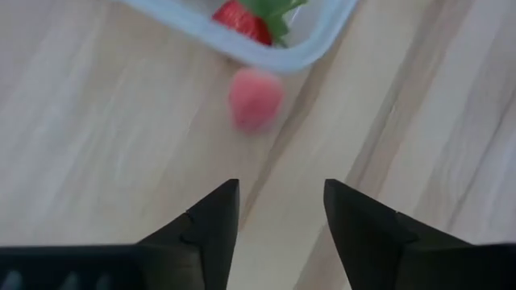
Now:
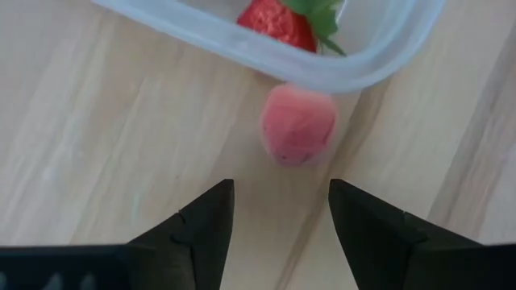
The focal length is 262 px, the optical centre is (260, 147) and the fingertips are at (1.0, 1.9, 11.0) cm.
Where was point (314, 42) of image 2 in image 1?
[269, 38]
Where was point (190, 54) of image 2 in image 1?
[172, 39]
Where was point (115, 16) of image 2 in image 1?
[119, 7]
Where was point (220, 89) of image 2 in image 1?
[194, 69]
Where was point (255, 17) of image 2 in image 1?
[226, 16]
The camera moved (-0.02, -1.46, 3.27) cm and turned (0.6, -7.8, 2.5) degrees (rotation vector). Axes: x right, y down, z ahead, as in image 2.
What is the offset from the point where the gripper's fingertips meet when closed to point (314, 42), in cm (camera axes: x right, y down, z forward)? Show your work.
Match in image 1: (269, 38)
Lens distortion: small
Corrected for the turn = (269, 38) rotated by (-0.6, 7.8, -2.5) degrees = (300, 39)
Parallax in x = 300 - 314 = -14 px
Pixels from centre = 300 - 260 = 40 px
Depth = (focal length × move right - pixels from centre × move ahead) / parallax = (262 × (-0.02) - 40 × 3.27) / (-14) = (-5.24 - 130.8) / (-14) = -136.04 / (-14) = 9.7 cm
Right of the camera = (x - centre x) × depth / focal length = (314 - 260) × 9.7 / 262 = 2.0 cm
Down from the camera = (y - centre y) × depth / focal length = (42 - 147) × 9.7 / 262 = -3.9 cm
Offset = (right, down, depth) - fingertips = (2.0, -3.9, 9.7) - (1.0, 1.9, 11.0) = (1.0, -5.8, -1.3) cm
If I closed now, would that point be between the fingertips? no
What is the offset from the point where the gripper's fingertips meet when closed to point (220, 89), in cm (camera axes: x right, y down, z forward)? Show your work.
Match in image 1: (194, 69)
Lens distortion: small, but the parallax is too slight for a reliable depth
Estimated depth ≈ 11.8 cm
Right of the camera = (x - centre x) × depth / focal length = (220 - 260) × 11.8 / 262 = -1.8 cm
Down from the camera = (y - centre y) × depth / focal length = (89 - 147) × 11.8 / 262 = -2.6 cm
Offset = (right, down, depth) - fingertips = (-1.8, -2.6, 11.8) - (1.0, 1.9, 11.0) = (-2.8, -4.5, 0.8) cm
If I closed now, would that point be between the fingertips? no
